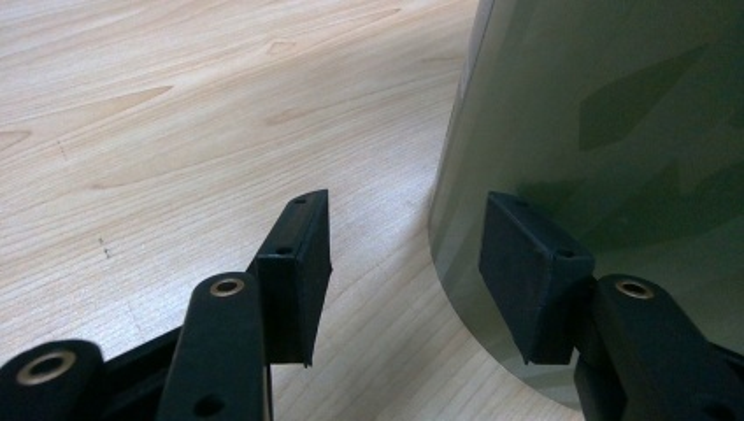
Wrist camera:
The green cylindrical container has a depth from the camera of 8.4 cm.
